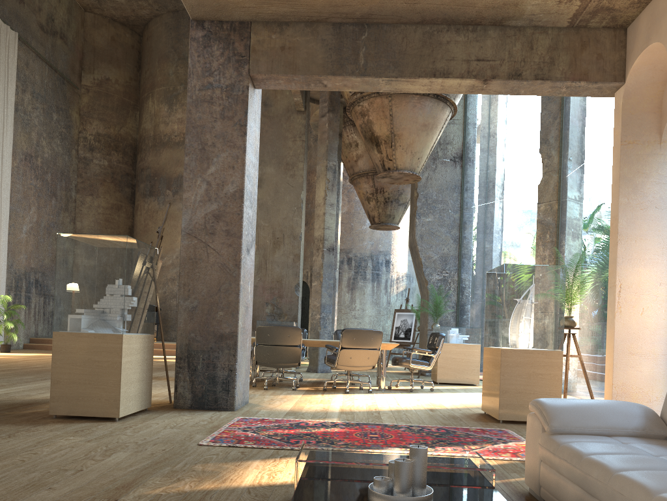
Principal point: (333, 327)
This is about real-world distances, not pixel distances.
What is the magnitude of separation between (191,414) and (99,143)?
17769mm

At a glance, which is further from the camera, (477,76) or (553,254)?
(553,254)

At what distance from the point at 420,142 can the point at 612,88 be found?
4.51 metres

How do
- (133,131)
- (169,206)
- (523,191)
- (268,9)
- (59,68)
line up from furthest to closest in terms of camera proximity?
1. (133,131)
2. (59,68)
3. (523,191)
4. (169,206)
5. (268,9)

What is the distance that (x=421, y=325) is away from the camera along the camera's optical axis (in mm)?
12925

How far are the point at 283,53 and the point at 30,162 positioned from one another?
1419 centimetres

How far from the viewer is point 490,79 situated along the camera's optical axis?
557cm

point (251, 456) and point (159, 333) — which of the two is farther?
point (159, 333)

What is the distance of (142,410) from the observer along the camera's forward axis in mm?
5417

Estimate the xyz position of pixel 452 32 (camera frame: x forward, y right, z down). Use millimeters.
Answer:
(5585, 1160, -2881)

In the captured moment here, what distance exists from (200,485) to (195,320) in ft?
9.72

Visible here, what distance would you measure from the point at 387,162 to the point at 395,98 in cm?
104

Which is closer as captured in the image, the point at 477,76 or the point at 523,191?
the point at 477,76

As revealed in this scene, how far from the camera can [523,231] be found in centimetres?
3594

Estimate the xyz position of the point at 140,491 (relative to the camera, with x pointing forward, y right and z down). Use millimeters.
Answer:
(2751, -928, 785)

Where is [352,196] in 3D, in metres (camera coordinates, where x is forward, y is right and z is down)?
(19.06, 0.64, -4.37)

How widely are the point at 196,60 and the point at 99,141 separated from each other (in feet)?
53.5

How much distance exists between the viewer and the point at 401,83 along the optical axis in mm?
5720

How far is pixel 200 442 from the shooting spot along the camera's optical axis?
395 centimetres

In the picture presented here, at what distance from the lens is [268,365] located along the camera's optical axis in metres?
7.89

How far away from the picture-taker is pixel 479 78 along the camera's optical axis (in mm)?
5567

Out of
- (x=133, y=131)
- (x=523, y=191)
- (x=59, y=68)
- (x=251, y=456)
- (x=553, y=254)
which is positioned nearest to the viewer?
(x=251, y=456)

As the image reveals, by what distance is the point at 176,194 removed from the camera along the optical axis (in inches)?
760
